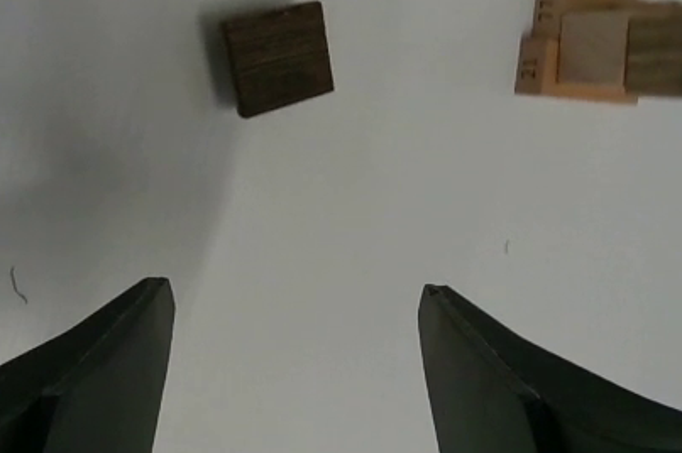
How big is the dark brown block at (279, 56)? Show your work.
True size ≈ 2.8 cm
Edge pixels: (271, 11), (288, 103)
Apparent size = √((288 − 271)² + (103 − 11)²) = 94 px
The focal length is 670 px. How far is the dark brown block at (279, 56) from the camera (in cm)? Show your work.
Distance = focal length × true size ÷ apparent size = 670 × 2.8 ÷ 94 = 20.0 cm
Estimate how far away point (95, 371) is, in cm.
10.2
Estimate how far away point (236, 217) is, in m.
0.226
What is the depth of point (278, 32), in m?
0.201
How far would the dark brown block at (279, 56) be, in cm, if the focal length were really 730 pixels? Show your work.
Distance = focal length × true size ÷ apparent size = 730 × 2.8 ÷ 94 = 21.7 cm
